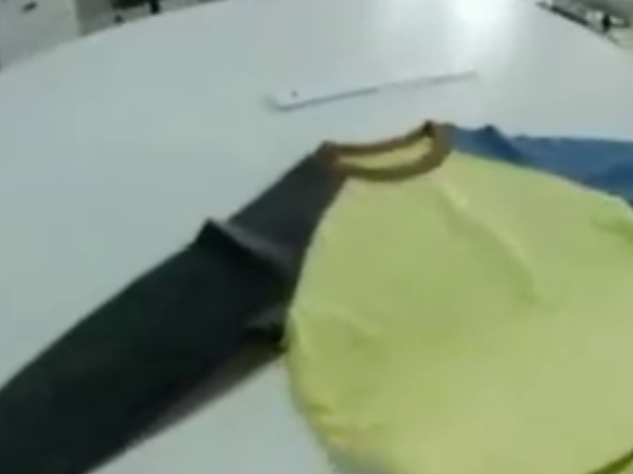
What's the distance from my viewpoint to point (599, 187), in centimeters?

43.6

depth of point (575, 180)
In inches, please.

17.5

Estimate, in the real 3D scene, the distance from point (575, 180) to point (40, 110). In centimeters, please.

72.4

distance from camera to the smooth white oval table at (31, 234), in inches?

16.8

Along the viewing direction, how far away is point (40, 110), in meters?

0.652

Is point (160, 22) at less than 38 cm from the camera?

nope

